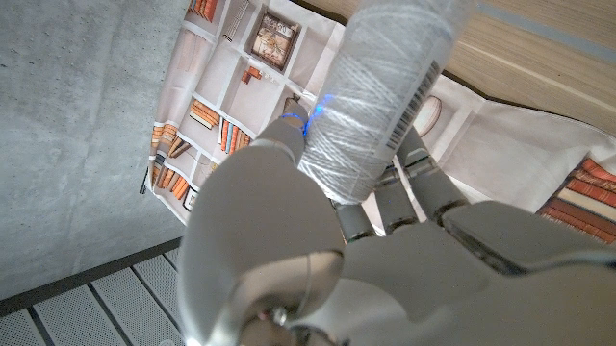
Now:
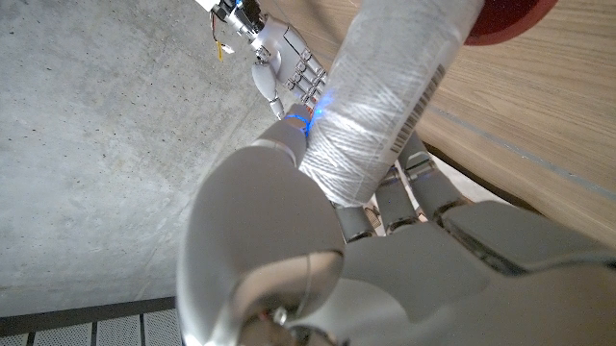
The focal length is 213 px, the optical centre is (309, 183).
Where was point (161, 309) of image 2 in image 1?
[110, 273]
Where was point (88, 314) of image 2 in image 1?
[15, 302]
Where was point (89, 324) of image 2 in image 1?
[23, 310]
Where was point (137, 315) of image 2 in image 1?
[83, 286]
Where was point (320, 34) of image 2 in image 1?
out of view
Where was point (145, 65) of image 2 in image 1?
out of view
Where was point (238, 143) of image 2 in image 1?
[126, 61]
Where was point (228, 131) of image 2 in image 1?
[104, 44]
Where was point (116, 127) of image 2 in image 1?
out of view
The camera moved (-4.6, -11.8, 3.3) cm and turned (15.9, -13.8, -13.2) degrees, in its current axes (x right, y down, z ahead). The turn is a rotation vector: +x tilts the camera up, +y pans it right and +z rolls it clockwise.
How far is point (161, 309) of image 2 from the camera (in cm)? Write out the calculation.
Same point in image 1: (110, 273)
Lens distortion: small, but non-square pixels can throw off triangulation
Depth by eye ≈ 129.4 cm
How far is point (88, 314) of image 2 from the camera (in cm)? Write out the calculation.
Same point in image 1: (15, 302)
Lens distortion: small, but non-square pixels can throw off triangulation
Depth by eye ≈ 106.3 cm
